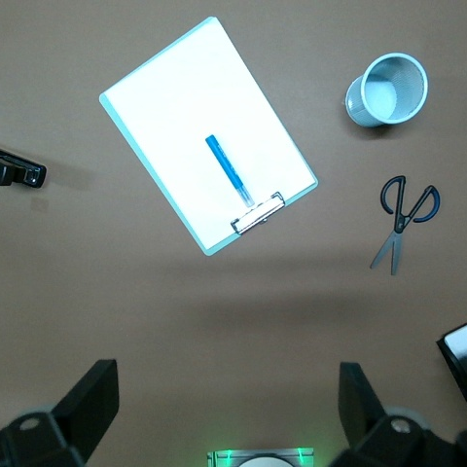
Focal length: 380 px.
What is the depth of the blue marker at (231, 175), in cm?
59.6
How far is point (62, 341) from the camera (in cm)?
65.8
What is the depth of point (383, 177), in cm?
60.9
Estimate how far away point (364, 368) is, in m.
0.66
